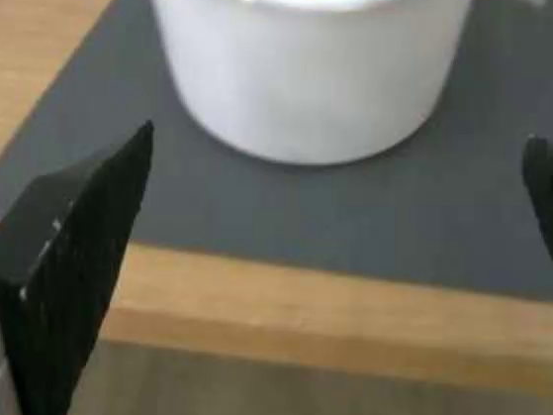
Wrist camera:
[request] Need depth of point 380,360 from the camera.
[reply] 22.5 cm
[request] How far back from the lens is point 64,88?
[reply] 32.2 cm
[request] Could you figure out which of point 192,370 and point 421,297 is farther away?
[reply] point 192,370
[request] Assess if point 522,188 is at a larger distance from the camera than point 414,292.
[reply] yes
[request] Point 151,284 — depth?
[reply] 23.6 cm
